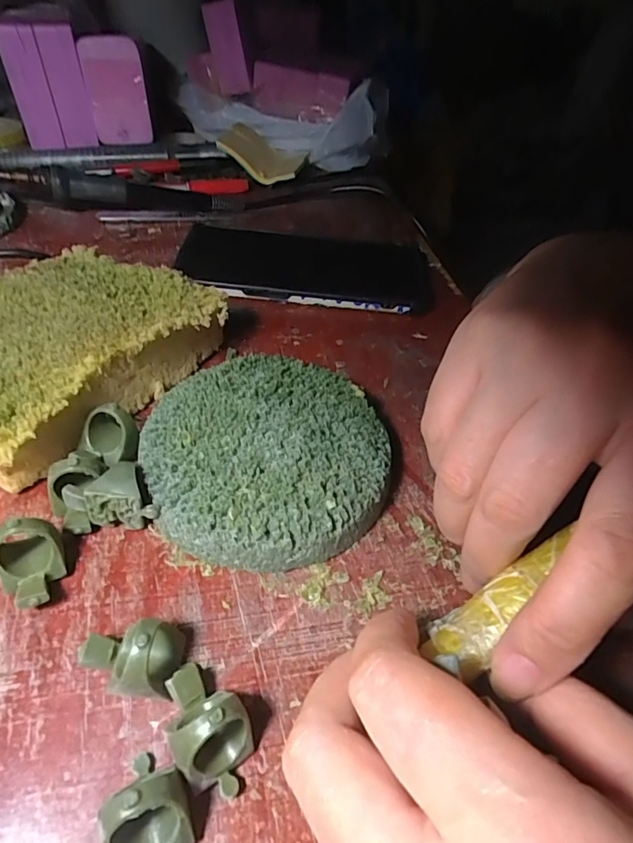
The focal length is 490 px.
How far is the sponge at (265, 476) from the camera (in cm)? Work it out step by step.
Edges: (138, 464), (391, 464)
Physical span across the view ≈ 10.9 cm
Span in pixels = 391 - 138 = 253 px
Distance from the camera = focal length × physical span / span in pixels = 490 × 10.9 / 253 = 21.1 cm
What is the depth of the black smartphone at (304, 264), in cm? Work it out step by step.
Edges: (176, 257), (431, 284)
Physical span across the view ≈ 17.3 cm
Span in pixels = √((431 - 176)² + (284 - 257)²) = 256 px
Distance from the camera = focal length × physical span / span in pixels = 490 × 17.3 / 256 = 33.1 cm
